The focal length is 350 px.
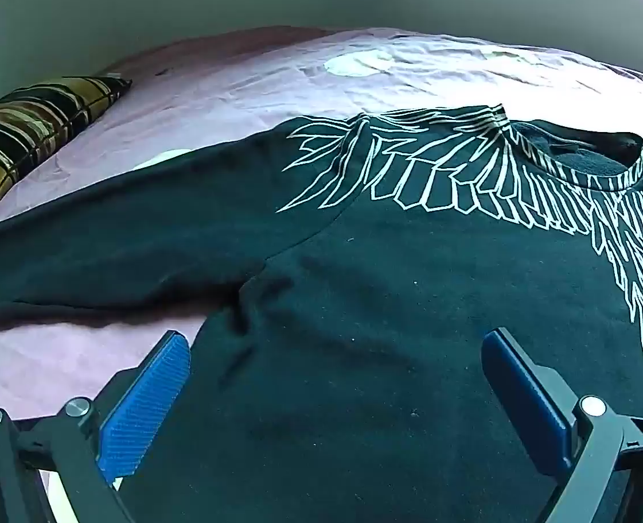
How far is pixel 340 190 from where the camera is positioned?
0.28 m

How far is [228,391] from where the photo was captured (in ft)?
0.56

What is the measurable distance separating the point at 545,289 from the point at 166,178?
31.8 cm

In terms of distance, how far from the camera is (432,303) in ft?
0.65

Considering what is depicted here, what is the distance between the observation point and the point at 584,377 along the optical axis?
0.15 meters

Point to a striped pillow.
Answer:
[16, 144]

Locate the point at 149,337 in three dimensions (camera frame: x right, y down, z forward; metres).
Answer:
(-0.109, 0.050, 0.204)

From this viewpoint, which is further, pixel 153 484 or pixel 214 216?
pixel 214 216

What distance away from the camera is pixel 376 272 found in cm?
21.6

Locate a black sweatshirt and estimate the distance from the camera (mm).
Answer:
[395,298], 202 mm

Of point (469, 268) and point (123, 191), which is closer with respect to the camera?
point (469, 268)

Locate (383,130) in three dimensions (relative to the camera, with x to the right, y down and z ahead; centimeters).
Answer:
(5.8, -12.4, 31.6)

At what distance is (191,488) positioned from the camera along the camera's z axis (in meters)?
0.14

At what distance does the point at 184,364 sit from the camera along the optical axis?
0.352ft

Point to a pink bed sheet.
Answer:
[19,367]

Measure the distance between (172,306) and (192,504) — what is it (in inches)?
4.97

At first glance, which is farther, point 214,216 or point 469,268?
point 214,216

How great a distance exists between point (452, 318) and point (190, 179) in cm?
24.3

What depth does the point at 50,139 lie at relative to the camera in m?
0.41

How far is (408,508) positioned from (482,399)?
0.07 m
